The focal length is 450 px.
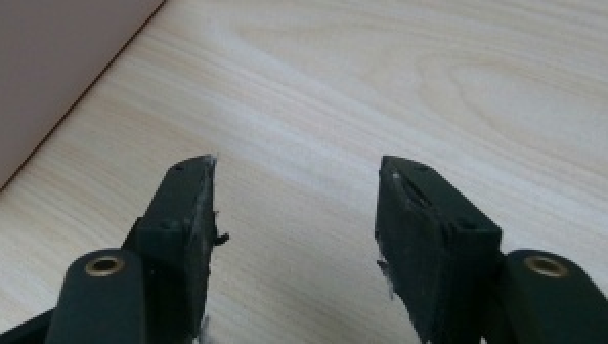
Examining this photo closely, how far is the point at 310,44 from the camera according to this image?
183mm

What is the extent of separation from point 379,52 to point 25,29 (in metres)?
0.129

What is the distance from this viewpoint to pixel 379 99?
170mm

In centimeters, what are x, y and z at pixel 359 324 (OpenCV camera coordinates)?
(1.6, 4.5, 13.3)

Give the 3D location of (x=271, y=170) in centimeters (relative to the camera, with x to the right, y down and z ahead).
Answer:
(-1.2, 0.0, 15.7)

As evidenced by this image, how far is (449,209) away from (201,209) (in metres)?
0.044

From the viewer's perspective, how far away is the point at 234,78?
0.177 m

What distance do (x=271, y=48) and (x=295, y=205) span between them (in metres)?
0.071

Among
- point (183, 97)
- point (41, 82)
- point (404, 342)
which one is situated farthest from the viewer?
point (183, 97)

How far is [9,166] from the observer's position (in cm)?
15.2

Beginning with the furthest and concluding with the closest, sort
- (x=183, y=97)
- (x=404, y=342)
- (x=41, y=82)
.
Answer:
(x=183, y=97) → (x=41, y=82) → (x=404, y=342)

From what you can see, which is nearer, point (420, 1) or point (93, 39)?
point (93, 39)

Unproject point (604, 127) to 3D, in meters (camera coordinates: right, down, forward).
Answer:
(0.101, -0.015, 0.161)

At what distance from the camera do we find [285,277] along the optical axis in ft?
0.459

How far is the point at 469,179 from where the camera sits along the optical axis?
154 mm

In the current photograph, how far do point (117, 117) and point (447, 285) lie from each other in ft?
0.464

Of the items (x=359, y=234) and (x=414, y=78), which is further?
(x=414, y=78)

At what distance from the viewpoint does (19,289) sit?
0.140m

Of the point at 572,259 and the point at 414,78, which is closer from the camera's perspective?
the point at 572,259

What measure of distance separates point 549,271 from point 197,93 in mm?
137

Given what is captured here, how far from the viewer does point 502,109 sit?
6.53 inches

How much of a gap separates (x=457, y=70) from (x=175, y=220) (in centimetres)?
13.6

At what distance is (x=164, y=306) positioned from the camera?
74mm
